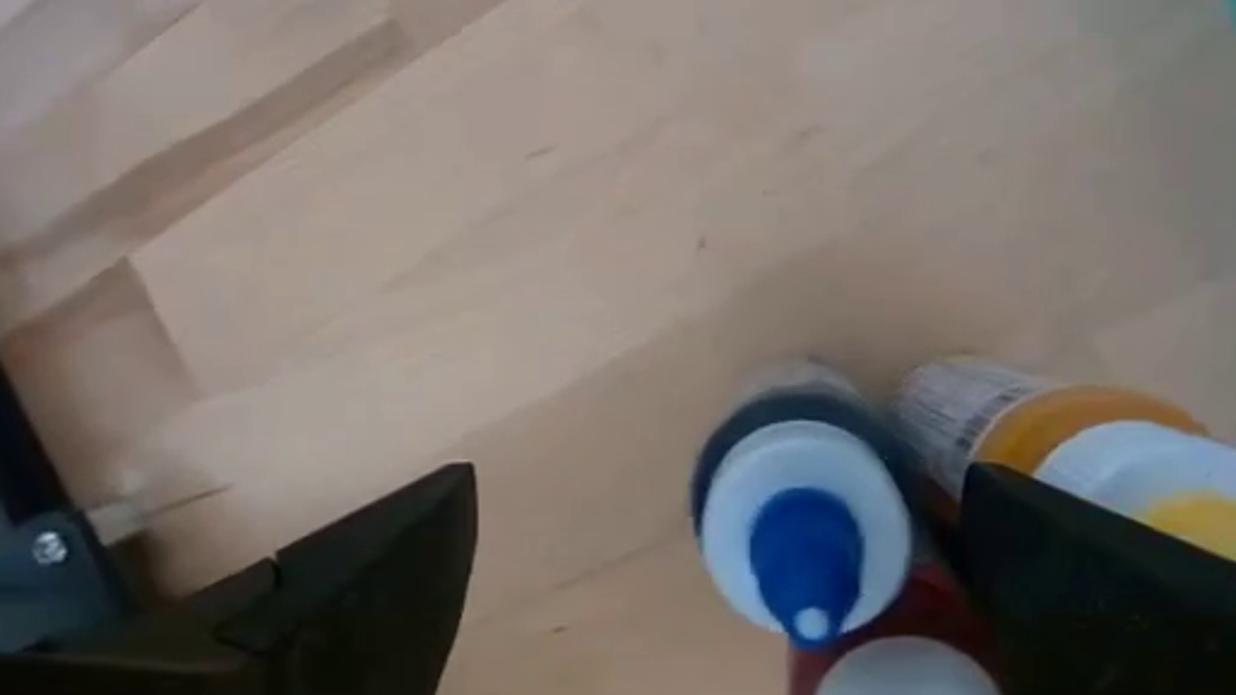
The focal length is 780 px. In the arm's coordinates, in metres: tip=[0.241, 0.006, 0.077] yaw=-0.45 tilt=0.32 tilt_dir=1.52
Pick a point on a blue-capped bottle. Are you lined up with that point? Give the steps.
Blue-capped bottle: at (826, 470)
Where the gripper would land: (709, 417)
Offset right in the picture: about 0.018 m
Offset up in the picture: about 0.004 m
Picture right, in the arm's axes = (cos(yaw), sin(yaw)) = (cos(-0.45), sin(-0.45)) = (0.900, -0.435)
Picture up, in the arm's axes = (-sin(yaw), cos(yaw)) = (0.435, 0.900)
Move = offset right * picture right + offset up * picture up = 0.018 * (0.900, -0.435) + 0.004 * (0.435, 0.900) = (0.018, -0.004) m
Target = tip + move = (0.241, 0.006) + (0.018, -0.004) = (0.259, 0.002) m
Length of the move = sqrt(0.018^2 + (-0.004)^2) = 0.018 m
Lined up (within 0.02 m)? 0.018 < 0.02, so yes
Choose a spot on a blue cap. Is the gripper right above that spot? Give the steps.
Blue cap: at (816, 578)
Where the gripper would land: (709, 417)
Offset right in the picture: about 0.016 m
Offset up in the picture: about -0.008 m
Picture right, in the arm's axes = (cos(yaw), sin(yaw)) = (cos(-0.45), sin(-0.45)) = (0.900, -0.435)
Picture up, in the arm's axes = (-sin(yaw), cos(yaw)) = (0.435, 0.900)
Move = offset right * picture right + offset up * picture up = 0.016 * (0.900, -0.435) + (-0.008) * (0.435, 0.900) = (0.011, -0.014) m
Target = tip + move = (0.241, 0.006) + (0.011, -0.014) = (0.252, -0.008) m
Length of the move = sqrt(0.011^2 + (-0.014)^2) = 0.018 m
Lined up (within 0.02 m)? 0.018 < 0.02, so yes
